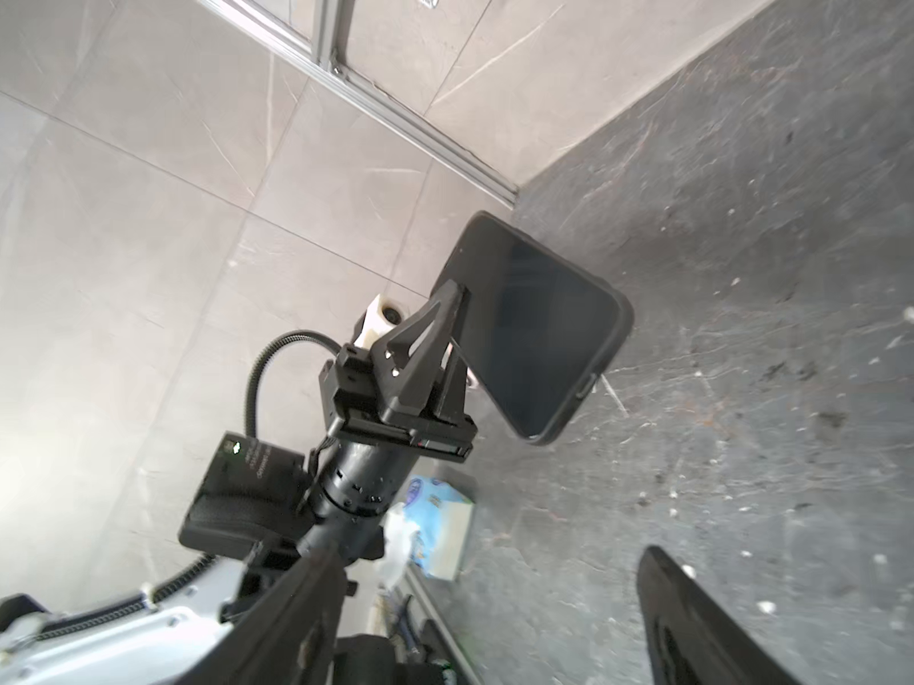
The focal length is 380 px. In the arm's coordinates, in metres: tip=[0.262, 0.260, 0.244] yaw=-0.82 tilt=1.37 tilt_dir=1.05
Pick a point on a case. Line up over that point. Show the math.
Case: pixel (618, 324)
Where the gripper would land: (875, 647)
Offset right in the image ≈ 0.026 m (as if seen from straight overhead; perspective puts the point's pixel left of the landing spot)
Offset up in the image ≈ 0.081 m
Image right, in the arm's axes = (cos(yaw), sin(yaw)) = (cos(-0.82), sin(-0.82)) = (0.682, -0.731)
Image up, in the arm's axes = (-sin(yaw), cos(yaw)) = (0.731, 0.682)
Move = offset right * image right + offset up * image up = 0.026 * (0.682, -0.731) + 0.081 * (0.731, 0.682) = (0.077, 0.036) m
New position = tip + move = (0.262, 0.260) + (0.077, 0.036) = (0.339, 0.296) m
Length of the move = sqrt(0.077^2 + 0.036^2) = 0.085 m
Lined up to begin with (within 0.02 m)? 0.085 >= 0.02, so no
